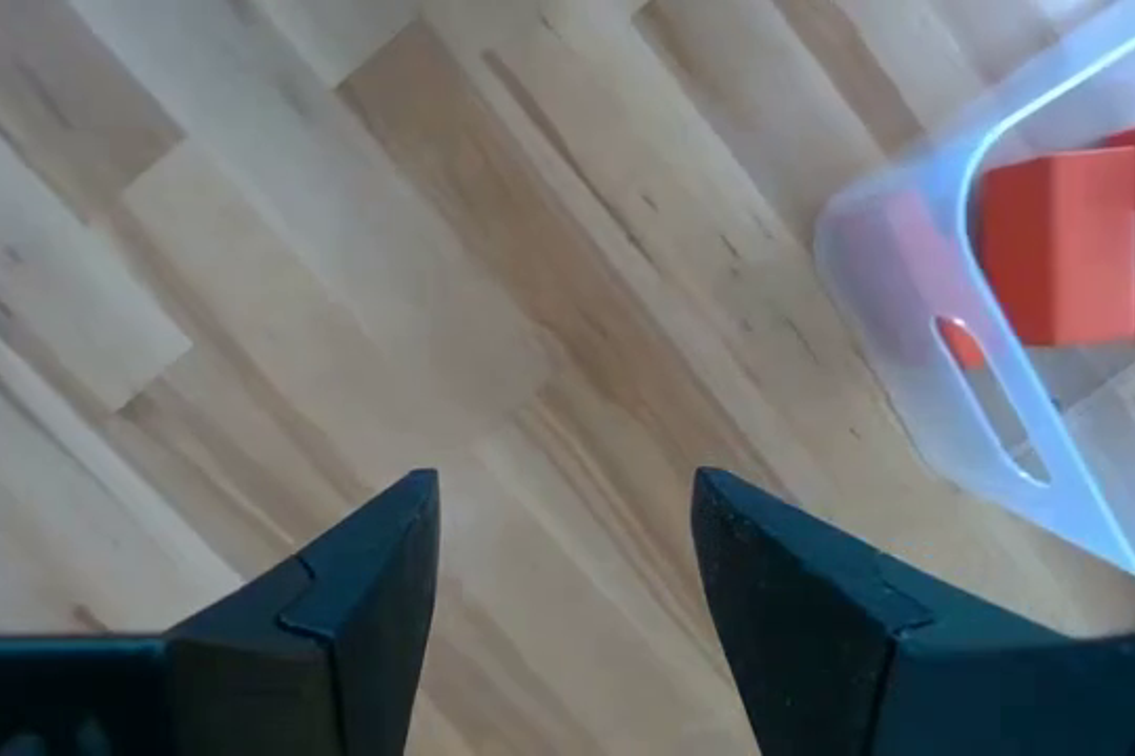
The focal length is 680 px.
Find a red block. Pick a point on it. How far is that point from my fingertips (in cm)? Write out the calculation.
Where the fingertips would meet: at (574, 496), depth: about 10.9 cm
Red block: at (1068, 217), depth: about 21.5 cm
Ahead = object depth - fingertip depth = 21.5 - 10.9 = 10.6 cm
Right of the fingertips: about 16.8 cm
Down from the fingertips: about -7.0 cm
Distance = sqrt(ahead^2 + right^2 + down^2) = sqrt(10.6^2 + 16.8^2 + (-7.0)^2) = 21.1 cm
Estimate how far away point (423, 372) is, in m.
0.23
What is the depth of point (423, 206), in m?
0.23
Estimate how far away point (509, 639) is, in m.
0.25
